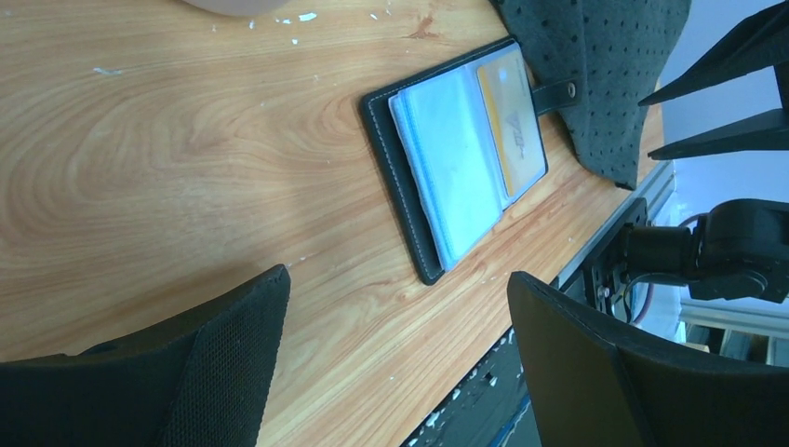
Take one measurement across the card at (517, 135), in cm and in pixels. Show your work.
True size: about 8.8 cm
Opposite edges: (498, 58), (529, 185)
Apparent size = sqrt((529 - 498)^2 + (185 - 58)^2) = 131 px
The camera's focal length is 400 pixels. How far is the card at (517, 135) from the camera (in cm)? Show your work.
Depth = focal length * true size / apparent size = 400 * 8.8 / 131 = 26.9 cm
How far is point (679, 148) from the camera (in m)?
0.225
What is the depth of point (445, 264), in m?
0.217
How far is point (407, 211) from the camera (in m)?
0.202
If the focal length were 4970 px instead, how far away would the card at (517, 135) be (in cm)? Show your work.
Depth = focal length * true size / apparent size = 4970 * 8.8 / 131 = 333.9 cm
